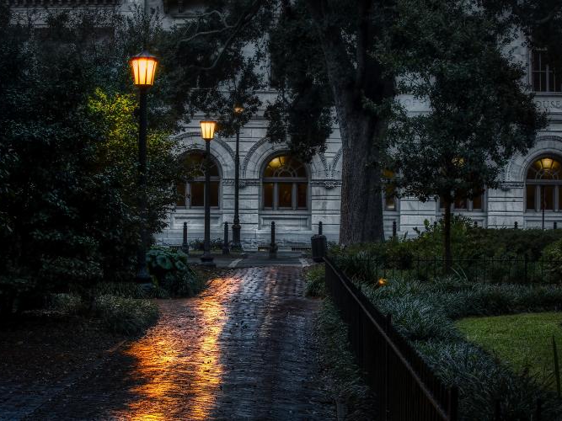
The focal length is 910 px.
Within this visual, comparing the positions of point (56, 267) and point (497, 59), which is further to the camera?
point (497, 59)

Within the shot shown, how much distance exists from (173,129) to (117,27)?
689cm

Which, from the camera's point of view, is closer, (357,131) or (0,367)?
(0,367)

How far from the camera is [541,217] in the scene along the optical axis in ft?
125

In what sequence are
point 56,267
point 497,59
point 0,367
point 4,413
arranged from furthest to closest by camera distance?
point 497,59, point 56,267, point 0,367, point 4,413

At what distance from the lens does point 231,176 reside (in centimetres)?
3743

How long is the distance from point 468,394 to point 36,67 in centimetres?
1352

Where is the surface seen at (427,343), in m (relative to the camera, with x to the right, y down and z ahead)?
(1.59, 1.44, 9.91)

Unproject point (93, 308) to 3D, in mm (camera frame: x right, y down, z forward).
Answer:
(-2675, 1397, 12966)

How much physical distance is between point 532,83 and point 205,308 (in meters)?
26.7

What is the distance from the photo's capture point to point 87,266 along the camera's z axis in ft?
37.7

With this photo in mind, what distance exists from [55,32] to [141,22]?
4253mm

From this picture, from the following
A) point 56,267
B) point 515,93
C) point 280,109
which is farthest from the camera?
point 280,109

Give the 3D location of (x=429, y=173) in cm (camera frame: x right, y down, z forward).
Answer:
(299, -76, 1837)

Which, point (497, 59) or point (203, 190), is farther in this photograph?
point (203, 190)

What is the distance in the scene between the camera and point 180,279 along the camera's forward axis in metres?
17.8

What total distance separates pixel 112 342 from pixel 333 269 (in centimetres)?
352

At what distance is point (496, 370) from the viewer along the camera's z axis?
770cm

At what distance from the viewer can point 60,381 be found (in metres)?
9.09

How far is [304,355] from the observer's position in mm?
10814

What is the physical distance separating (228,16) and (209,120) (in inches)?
160

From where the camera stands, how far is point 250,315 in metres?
14.5

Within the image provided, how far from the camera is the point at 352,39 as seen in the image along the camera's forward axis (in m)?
29.7
